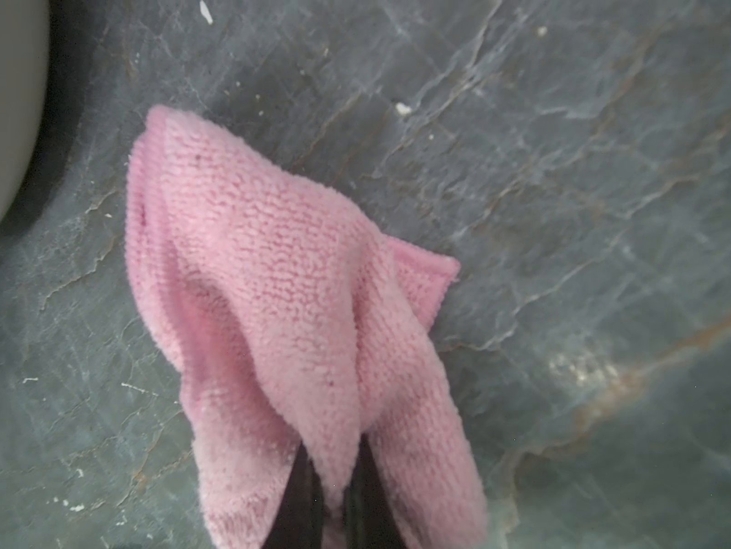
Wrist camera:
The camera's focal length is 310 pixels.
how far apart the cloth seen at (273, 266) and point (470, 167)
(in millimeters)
62 millimeters

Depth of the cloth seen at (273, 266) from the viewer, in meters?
0.072 meters

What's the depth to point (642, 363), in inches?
3.5 inches

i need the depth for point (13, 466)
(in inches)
6.8 inches

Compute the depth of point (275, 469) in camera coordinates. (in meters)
0.082 meters

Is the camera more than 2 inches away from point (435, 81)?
yes

